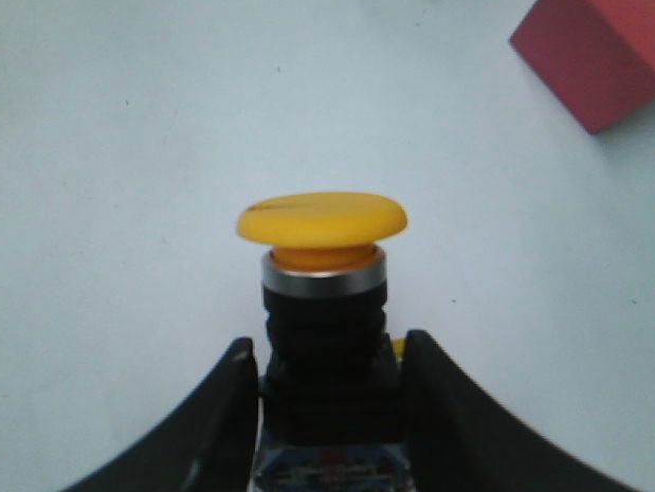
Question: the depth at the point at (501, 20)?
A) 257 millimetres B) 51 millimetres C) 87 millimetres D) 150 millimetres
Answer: A)

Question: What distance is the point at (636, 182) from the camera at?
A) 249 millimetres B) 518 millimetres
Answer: A)

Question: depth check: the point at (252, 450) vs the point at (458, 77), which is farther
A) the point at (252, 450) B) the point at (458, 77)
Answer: B)

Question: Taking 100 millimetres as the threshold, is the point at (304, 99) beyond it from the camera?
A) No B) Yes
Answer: B)

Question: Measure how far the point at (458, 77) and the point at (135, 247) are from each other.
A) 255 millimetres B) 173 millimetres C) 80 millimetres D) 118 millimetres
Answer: B)

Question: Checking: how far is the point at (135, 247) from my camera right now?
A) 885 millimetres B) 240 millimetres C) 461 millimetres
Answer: B)

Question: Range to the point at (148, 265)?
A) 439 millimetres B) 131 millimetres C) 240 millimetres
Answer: C)

